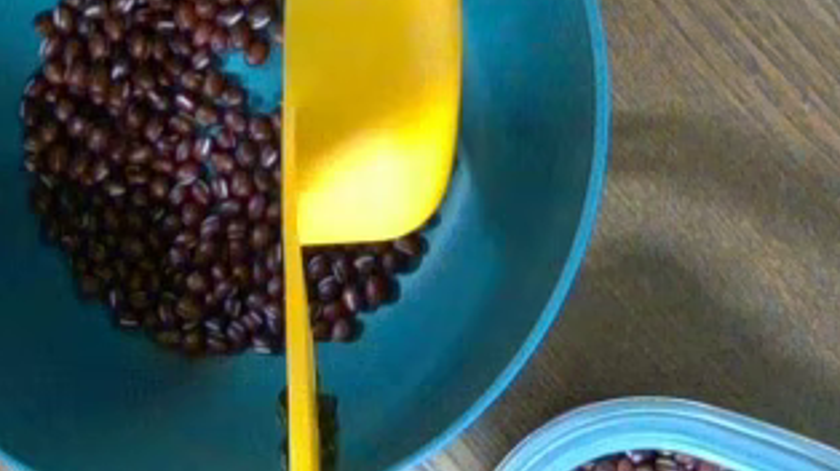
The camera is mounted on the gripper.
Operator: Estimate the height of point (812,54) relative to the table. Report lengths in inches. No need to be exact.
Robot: 0
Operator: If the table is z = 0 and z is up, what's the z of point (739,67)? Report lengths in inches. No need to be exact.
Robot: 0
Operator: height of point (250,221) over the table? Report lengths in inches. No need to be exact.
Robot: 2
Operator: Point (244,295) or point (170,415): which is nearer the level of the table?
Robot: point (244,295)
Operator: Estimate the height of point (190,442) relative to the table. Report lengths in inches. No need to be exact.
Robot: 3
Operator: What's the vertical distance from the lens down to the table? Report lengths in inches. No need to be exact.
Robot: 11
